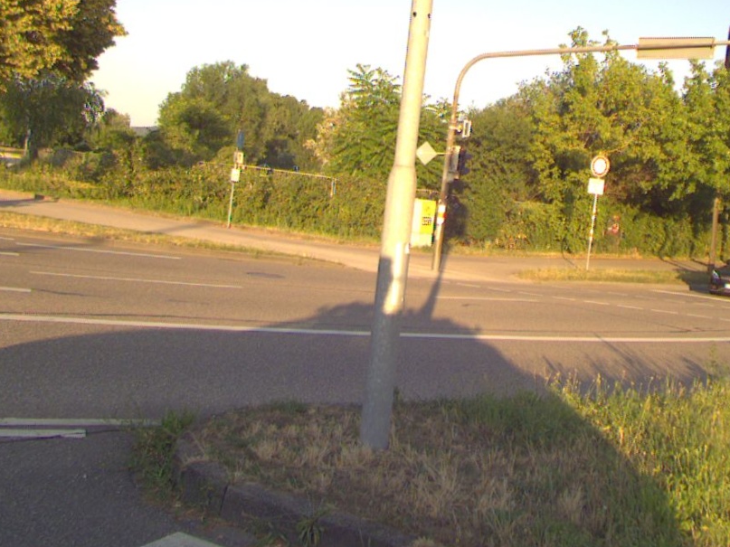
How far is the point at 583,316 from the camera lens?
15600mm

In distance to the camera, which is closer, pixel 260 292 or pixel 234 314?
pixel 234 314

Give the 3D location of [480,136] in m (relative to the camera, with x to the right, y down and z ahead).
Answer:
(4.19, -4.71, 31.52)

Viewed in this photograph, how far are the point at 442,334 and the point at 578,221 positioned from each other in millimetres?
24418

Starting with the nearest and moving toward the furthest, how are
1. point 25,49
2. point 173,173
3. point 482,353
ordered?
point 482,353 → point 25,49 → point 173,173

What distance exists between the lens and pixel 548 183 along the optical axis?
34015mm

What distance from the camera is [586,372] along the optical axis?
9.36 meters

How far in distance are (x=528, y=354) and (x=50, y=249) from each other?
32.9 feet

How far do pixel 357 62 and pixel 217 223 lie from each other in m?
9.14

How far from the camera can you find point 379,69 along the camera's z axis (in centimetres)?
3248

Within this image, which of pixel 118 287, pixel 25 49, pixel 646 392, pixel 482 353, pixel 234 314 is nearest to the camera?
pixel 646 392

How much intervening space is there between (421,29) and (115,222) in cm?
2049

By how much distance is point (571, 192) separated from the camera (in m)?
33.7

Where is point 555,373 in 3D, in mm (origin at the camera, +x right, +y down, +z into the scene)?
(1954, 982, 9082)

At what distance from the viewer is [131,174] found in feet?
114

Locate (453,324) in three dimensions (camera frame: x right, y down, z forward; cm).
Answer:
(125, 67, 1247)

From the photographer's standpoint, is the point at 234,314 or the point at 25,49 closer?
the point at 234,314

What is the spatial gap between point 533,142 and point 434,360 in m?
30.0

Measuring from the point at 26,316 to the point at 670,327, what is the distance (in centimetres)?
1045

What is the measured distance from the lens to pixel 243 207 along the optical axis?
1230 inches

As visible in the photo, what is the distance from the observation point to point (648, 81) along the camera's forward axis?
115 feet

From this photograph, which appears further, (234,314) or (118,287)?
(118,287)

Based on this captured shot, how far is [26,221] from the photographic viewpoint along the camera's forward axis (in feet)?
71.2
